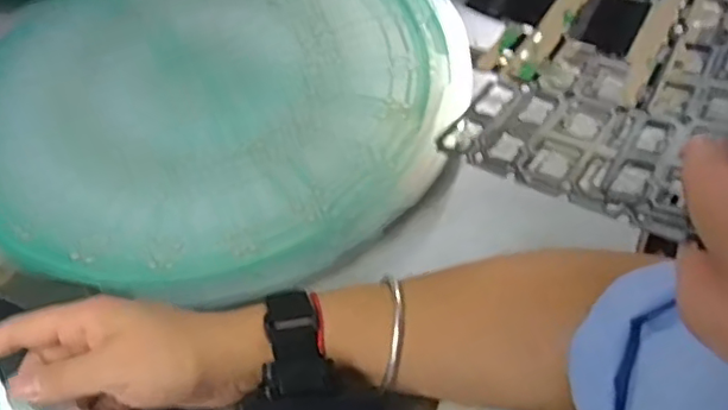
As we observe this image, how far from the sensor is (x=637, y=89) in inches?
8.66

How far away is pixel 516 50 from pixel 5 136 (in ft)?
1.257

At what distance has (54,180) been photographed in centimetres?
44.6

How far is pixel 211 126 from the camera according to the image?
0.471 meters

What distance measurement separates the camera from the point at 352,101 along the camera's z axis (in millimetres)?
475

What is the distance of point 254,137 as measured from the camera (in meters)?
0.462

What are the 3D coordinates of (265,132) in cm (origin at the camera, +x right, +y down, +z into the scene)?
(-6.9, -5.1, 46.4)

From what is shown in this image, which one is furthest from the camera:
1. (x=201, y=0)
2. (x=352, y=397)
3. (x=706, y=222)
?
(x=201, y=0)

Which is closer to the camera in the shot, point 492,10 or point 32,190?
point 492,10

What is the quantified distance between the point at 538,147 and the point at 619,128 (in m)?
0.026

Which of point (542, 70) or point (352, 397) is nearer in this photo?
point (542, 70)

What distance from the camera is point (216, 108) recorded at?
0.481m

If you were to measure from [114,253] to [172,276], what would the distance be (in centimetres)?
4.3

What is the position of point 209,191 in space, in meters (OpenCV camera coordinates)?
(-0.101, -0.009, 0.437)

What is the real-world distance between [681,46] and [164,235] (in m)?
0.309

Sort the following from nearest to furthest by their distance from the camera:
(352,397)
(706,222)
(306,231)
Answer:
(706,222), (352,397), (306,231)

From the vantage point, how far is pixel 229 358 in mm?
331

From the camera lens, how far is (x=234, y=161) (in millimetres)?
451

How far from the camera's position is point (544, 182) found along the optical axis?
8.09 inches

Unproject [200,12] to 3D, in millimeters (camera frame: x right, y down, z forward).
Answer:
(-133, -157, 539)

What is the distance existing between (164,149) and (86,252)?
8.9 cm

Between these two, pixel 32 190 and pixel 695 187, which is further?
pixel 32 190

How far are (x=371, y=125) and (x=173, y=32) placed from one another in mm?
188
